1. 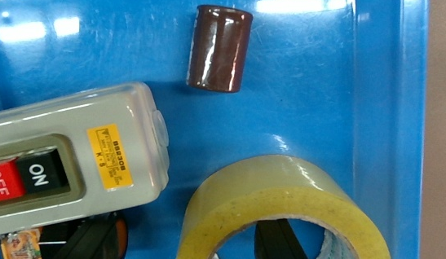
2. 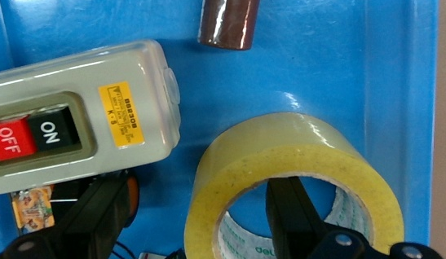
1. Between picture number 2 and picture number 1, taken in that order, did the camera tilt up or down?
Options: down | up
up
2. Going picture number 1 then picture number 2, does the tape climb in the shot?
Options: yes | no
yes
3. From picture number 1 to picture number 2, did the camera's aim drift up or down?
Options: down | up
down
